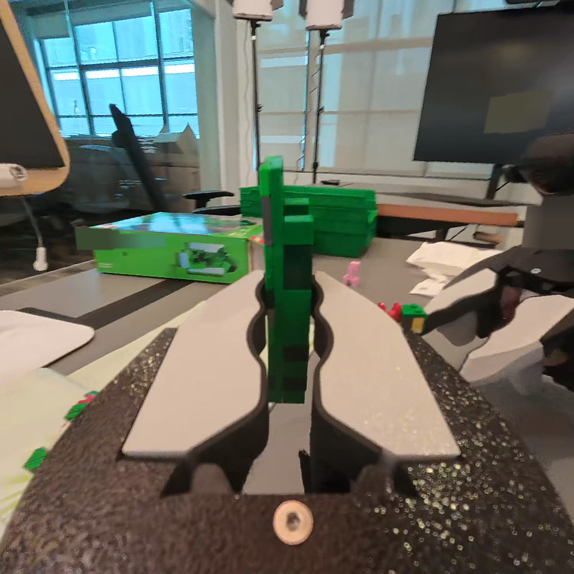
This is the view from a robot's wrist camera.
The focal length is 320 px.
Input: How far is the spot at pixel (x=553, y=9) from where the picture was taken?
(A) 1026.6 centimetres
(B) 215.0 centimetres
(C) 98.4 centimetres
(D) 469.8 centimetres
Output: (B)
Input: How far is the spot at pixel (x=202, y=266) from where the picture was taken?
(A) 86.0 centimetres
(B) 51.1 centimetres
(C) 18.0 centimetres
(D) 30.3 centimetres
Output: (B)
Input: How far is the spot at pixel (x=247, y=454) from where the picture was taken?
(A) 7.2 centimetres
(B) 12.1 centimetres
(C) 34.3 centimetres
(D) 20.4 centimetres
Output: (A)
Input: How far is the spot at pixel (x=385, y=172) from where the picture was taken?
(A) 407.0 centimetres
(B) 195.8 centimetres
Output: (A)
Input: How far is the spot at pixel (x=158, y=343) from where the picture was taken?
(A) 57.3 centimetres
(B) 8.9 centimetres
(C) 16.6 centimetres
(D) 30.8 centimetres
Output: (B)
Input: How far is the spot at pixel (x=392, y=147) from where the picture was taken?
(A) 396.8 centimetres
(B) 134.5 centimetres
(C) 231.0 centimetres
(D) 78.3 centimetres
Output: (A)
